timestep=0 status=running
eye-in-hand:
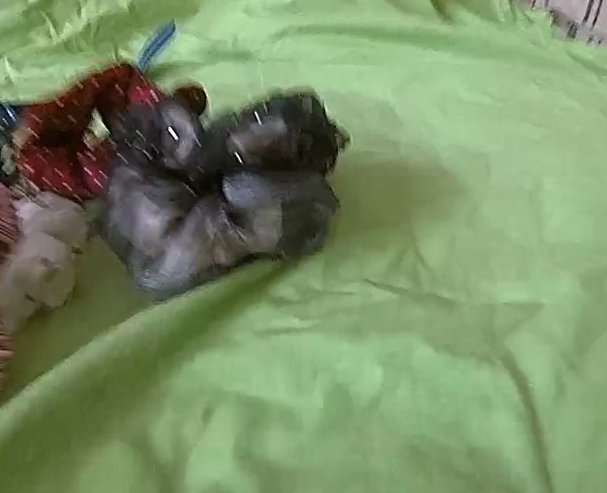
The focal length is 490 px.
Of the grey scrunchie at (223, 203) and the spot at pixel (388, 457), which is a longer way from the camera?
That's the grey scrunchie at (223, 203).
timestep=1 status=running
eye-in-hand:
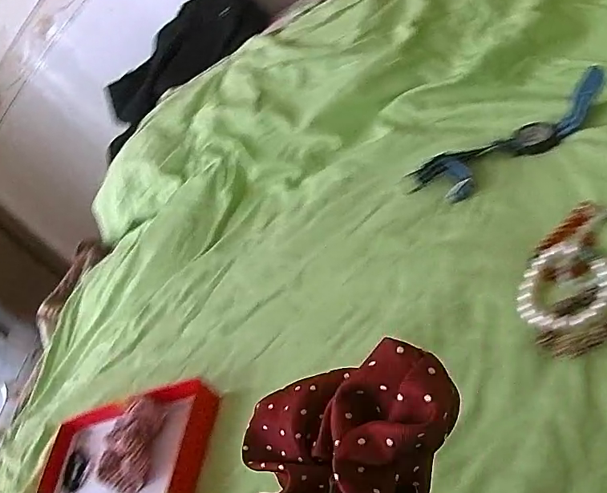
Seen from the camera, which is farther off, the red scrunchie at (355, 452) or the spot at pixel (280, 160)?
the spot at pixel (280, 160)
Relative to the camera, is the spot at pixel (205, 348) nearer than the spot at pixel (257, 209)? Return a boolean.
true
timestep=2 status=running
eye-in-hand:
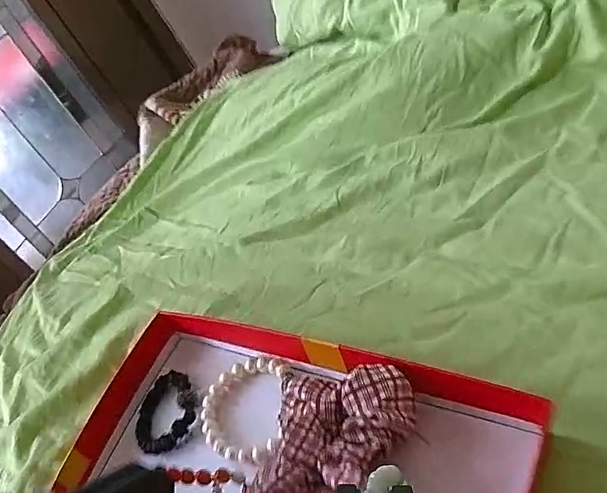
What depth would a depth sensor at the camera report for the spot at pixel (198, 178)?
51.5 cm, roughly.
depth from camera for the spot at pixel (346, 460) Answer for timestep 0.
It's roughly 12.1 cm from the lens.
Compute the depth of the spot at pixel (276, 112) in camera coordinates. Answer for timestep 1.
Around 61.7 cm.
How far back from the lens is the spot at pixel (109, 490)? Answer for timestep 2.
About 16.8 cm.
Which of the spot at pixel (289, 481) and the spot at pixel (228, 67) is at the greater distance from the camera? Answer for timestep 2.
My answer is the spot at pixel (228, 67).
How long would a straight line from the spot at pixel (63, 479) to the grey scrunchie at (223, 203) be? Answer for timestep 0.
About 10.2 cm apart.
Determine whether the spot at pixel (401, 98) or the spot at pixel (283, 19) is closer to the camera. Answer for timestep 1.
The spot at pixel (401, 98), it seems.
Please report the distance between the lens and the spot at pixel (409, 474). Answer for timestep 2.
20.6 cm from the camera.
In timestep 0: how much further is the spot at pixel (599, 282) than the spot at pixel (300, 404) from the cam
That's about 2.9 cm.
